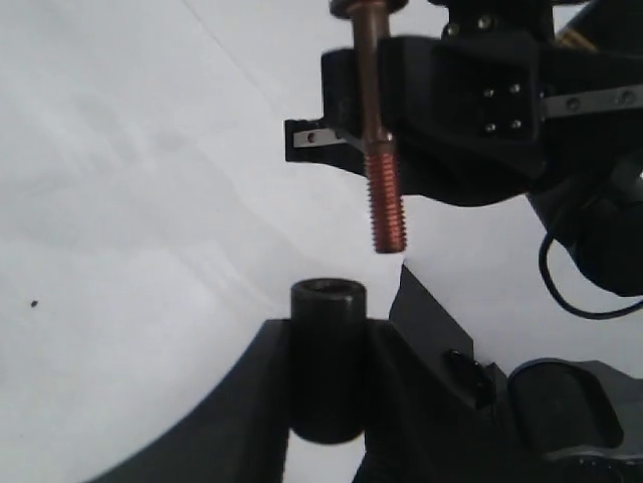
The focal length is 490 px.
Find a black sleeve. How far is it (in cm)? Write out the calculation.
Pixel: (327, 354)
Opposite edges: (327, 278), (327, 444)
Size in the image = 444 - 278 = 166 px
Real size ≈ 3.5 cm
Depth = focal length · real size / size in the image = 490 · 3.5 / 166 = 10.3 cm
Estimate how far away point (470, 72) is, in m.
0.173
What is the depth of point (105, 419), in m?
0.266
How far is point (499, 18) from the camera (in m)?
0.200
